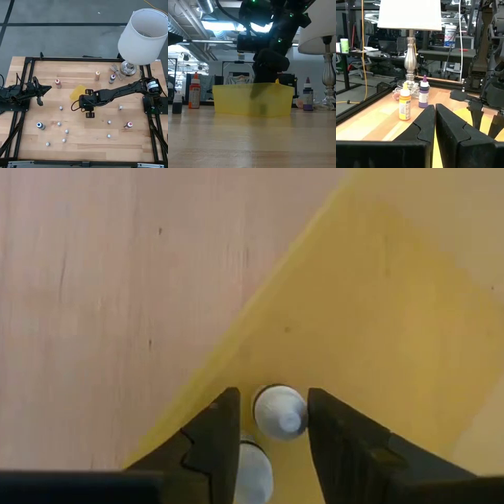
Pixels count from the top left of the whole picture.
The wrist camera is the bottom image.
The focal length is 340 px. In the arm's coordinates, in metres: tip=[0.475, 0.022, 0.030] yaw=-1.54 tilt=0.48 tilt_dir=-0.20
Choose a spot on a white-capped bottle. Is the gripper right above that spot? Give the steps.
White-capped bottle: at (279, 411)
Going straight down, the gripper lands at: (271, 413)
Error right in the image ≈ 0.002 m
Error up in the image ≈ 0.001 m
Image right, in the arm's axes = (cos(yaw), sin(yaw)) = (cos(-1.54), sin(-1.54)) = (0.031, -1.000)
Image up, in the arm's axes = (-sin(yaw), cos(yaw)) = (1.000, 0.031)
Move = error right × image right + error up × image up = 0.002 × (0.031, -1.000) + 0.001 × (1.000, 0.031) = (0.001, -0.002) m
Target = tip + move = (0.475, 0.022) + (0.001, -0.002) = (0.476, 0.020) m
Length of the move = √(0.001² + (-0.002)²) = 0.002 m
Lined up (within 0.02 m)? 0.002 < 0.02, so yes
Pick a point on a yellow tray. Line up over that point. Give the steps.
Yellow tray: at (395, 325)
Going straight down, the gripper lands at: (271, 413)
Error right in the image ≈ 0.064 m
Error up in the image ≈ 0.037 m
Image right, in the arm's axes = (cos(yaw), sin(yaw)) = (cos(-1.54), sin(-1.54)) = (0.031, -1.000)
Image up, in the arm's axes = (-sin(yaw), cos(yaw)) = (1.000, 0.031)
Move = error right × image right + error up × image up = 0.064 × (0.031, -1.000) + 0.037 × (1.000, 0.031) = (0.039, -0.063) m
Target = tip + move = (0.475, 0.022) + (0.039, -0.063) = (0.514, -0.041) m
Length of the move = √(0.039² + (-0.063)²) = 0.074 m
Lined up already (within 0.02 m)? 0.074 ≥ 0.02, so no
